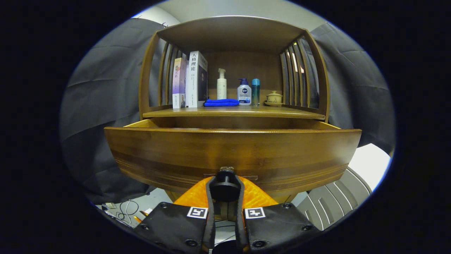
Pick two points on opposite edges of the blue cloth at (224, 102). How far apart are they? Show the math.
Actual span ≈ 13.8 cm
Edges: (204, 103), (239, 102)
Span in the image = √((239 − 204)² + (103 − 102)²) = 35 px
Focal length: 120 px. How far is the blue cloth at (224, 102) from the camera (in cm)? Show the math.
Depth = focal length × actual span / span in the image = 120 × 13.8 / 35 = 47.3 cm
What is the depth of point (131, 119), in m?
0.64
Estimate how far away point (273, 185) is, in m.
0.16
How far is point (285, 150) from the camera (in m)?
0.14
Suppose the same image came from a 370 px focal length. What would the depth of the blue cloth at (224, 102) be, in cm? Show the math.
Depth = focal length × actual span / span in the image = 370 × 13.8 / 35 = 145.9 cm
